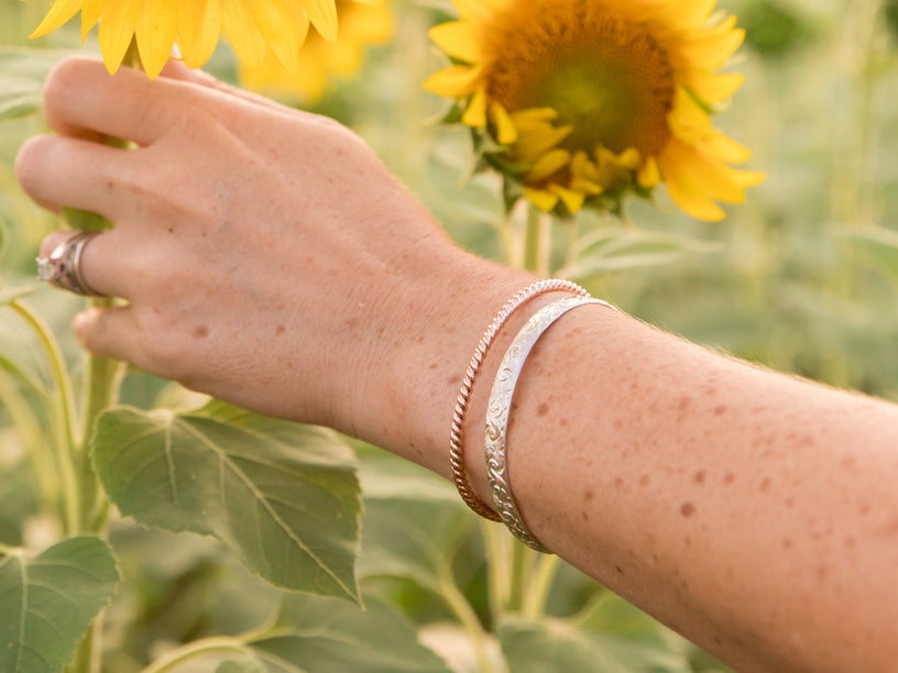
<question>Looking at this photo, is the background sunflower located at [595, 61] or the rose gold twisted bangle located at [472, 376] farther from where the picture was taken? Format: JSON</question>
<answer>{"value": "background sunflower"}</answer>
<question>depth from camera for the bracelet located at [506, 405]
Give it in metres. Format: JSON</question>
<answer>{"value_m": 0.446}</answer>
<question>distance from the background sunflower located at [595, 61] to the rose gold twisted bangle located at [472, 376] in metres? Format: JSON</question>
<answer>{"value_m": 0.140}</answer>
